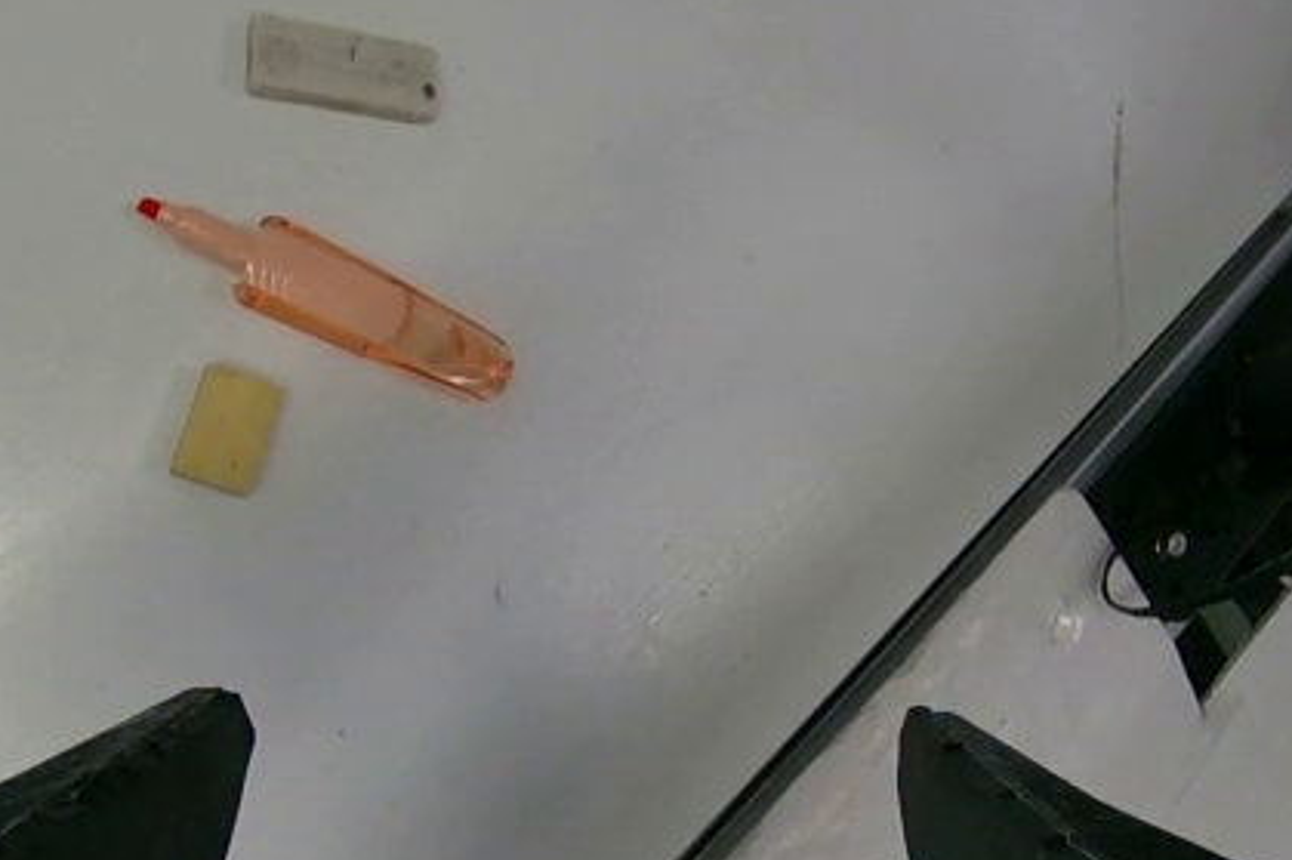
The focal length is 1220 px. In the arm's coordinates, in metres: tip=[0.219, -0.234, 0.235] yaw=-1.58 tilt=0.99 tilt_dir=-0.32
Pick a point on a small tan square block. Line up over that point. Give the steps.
Small tan square block: at (232, 426)
Going straight down, the gripper lands at: (270, 671)
Gap right in the picture ≈ -0.014 m
Gap up in the picture ≈ 0.068 m
Picture right, in the arm's axes = (cos(yaw), sin(yaw)) = (cos(-1.58), sin(-1.58)) = (-0.009, -1.000)
Picture up, in the arm's axes = (-sin(yaw), cos(yaw)) = (1.000, -0.009)
Move = gap right × picture right + gap up × picture up = -0.014 × (-0.009, -1.000) + 0.068 × (1.000, -0.009) = (0.068, 0.013) m
Target = tip + move = (0.219, -0.234) + (0.068, 0.013) = (0.287, -0.221) m
Distance to move = √(0.068² + 0.013²) = 0.069 m
Lined up already (within 0.02 m)? 0.069 ≥ 0.02, so no
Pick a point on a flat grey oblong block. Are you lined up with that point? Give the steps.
Flat grey oblong block: at (343, 66)
Going straight down, the gripper lands at: (270, 671)
Gap right in the picture ≈ 0.014 m
Gap up in the picture ≈ 0.175 m
Picture right, in the arm's axes = (cos(yaw), sin(yaw)) = (cos(-1.58), sin(-1.58)) = (-0.009, -1.000)
Picture up, in the arm's axes = (-sin(yaw), cos(yaw)) = (1.000, -0.009)
Move = gap right × picture right + gap up × picture up = 0.014 × (-0.009, -1.000) + 0.175 × (1.000, -0.009) = (0.175, -0.016) m
Target = tip + move = (0.219, -0.234) + (0.175, -0.016) = (0.394, -0.250) m
Distance to move = √(0.175² + (-0.016)²) = 0.176 m
Lined up (within 0.02 m)? 0.176 ≥ 0.02, so no
